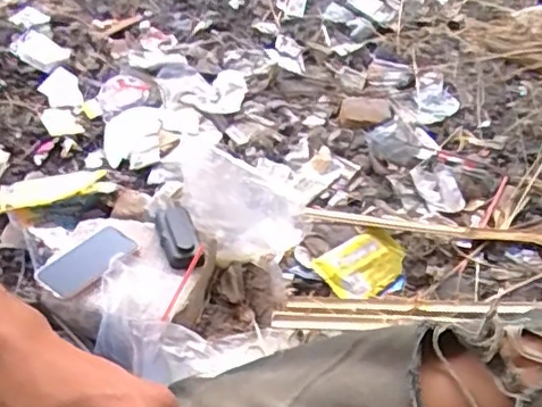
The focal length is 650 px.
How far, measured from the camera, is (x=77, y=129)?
1.244 meters

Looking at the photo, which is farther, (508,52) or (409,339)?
(508,52)

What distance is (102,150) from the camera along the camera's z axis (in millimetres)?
1209

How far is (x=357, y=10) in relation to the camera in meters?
1.423

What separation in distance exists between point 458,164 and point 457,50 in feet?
1.080

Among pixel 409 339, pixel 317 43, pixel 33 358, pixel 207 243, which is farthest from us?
pixel 317 43

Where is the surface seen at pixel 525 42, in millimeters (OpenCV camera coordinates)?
(538, -341, 1347)

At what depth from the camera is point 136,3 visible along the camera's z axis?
1.474 metres

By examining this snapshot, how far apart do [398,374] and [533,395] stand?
0.255 feet

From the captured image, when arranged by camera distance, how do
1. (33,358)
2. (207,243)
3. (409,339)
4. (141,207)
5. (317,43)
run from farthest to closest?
(317,43) > (141,207) > (207,243) > (409,339) > (33,358)

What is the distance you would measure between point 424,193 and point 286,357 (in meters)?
0.739

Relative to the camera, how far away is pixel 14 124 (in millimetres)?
1239

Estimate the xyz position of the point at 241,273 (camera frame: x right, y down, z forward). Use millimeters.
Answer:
(-44, 109, 1010)

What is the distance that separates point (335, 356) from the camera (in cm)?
40.6

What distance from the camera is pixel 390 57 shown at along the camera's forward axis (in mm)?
1349

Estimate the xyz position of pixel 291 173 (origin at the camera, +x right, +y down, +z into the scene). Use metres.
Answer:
(0.038, -0.052, 1.162)

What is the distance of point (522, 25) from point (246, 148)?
2.188 ft

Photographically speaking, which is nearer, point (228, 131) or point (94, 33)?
point (228, 131)

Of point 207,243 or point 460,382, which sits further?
point 207,243

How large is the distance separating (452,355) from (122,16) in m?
1.242

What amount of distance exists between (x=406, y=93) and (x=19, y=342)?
41.38 inches

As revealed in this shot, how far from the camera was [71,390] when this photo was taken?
0.315m

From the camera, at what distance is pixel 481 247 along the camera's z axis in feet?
3.360
